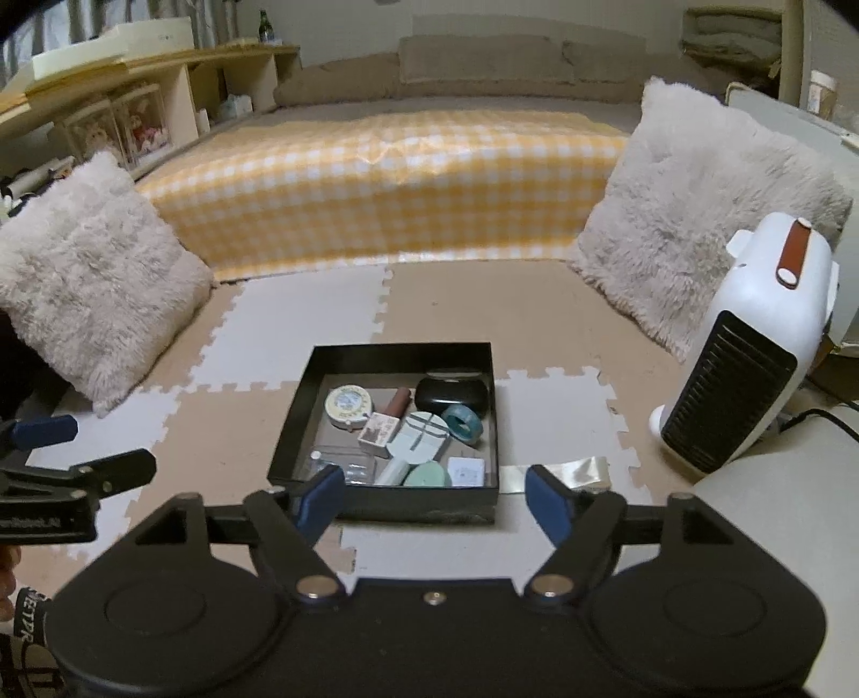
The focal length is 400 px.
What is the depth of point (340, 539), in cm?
34.1
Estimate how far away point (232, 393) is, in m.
0.486
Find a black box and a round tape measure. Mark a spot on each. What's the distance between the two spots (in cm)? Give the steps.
Black box: pixel (380, 366), depth: about 45.2 cm
Round tape measure: pixel (347, 403), depth: about 43.5 cm
Offset across the image: about 5.3 cm
Depth offset = 45.2 - 43.5 = 1.7 cm
Straight-line distance = sqrt(offset across the image^2 + depth offset^2) = sqrt(5.3^2 + 1.7^2) = 5.6 cm
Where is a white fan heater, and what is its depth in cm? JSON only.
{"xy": [756, 345], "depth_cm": 21.4}
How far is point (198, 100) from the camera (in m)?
1.050
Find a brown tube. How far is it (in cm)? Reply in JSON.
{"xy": [398, 406], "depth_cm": 43.1}
